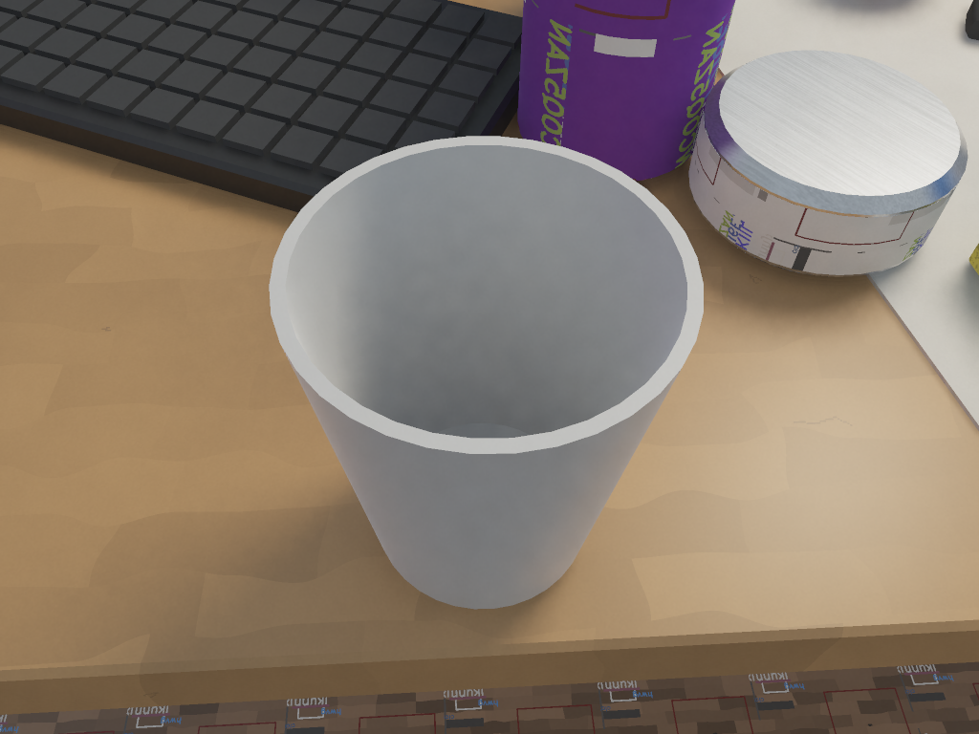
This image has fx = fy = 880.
[request] Estimate how far from the lens the can at <825, 162> is. Round it.
[reply] From the viewpoint of this photo, the can at <825, 162> is 27 centimetres away.
[request] What depth would a depth sensor at the camera report for the cup at <485, 346>? Round it.
[reply] By my estimate, the cup at <485, 346> is 23 centimetres from the camera.
[request] what is distance between point <815, 93> and the can at <825, 162>
Round it.
[reply] The straight-line distance between point <815, 93> and the can at <825, 162> is 4 centimetres.
[request] Length of the straight line joining point <403, 369> and the cup at <485, 346>? Round it.
[reply] Between point <403, 369> and the cup at <485, 346>, the distance is 2 centimetres.
[request] From the camera's point of view, is point <403, 369> or point <242, 134> farther away?
[reply] Depth comparison of point <242, 134> and point <403, 369>: the farther is point <242, 134>.
[request] How far is point <815, 93> from me, looking through this camera? Round it.
[reply] Looking through the camera, point <815, 93> is about 30 centimetres away.
[request] please estimate depth for point <118, 567>
Round it.
[reply] The depth at point <118, 567> is 23 centimetres.
[request] Of point <32, 90> and point <895, 605>, which is a longer way from the camera?
[reply] For point <32, 90> versus point <895, 605>, the deeper object is point <32, 90>.
